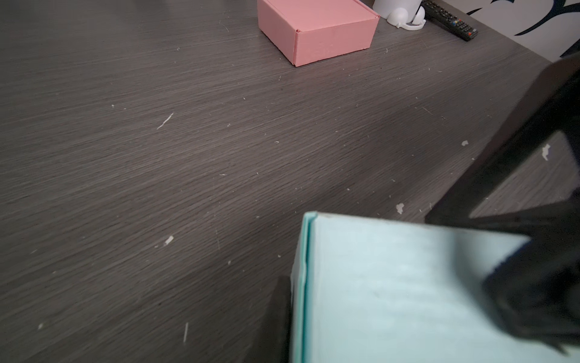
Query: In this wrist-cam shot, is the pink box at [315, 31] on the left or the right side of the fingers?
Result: Hmm, right.
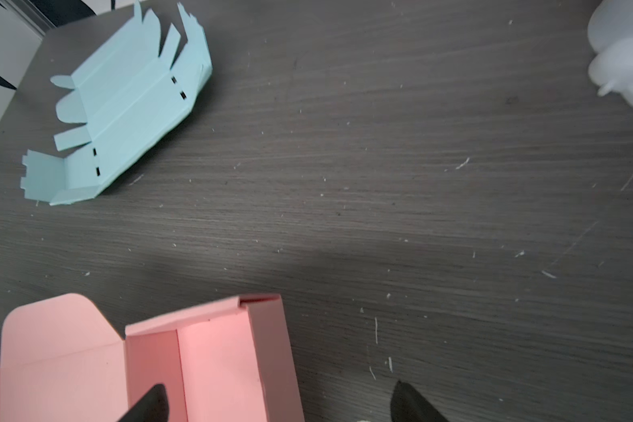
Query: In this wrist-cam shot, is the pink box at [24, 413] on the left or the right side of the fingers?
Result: Hmm, left.
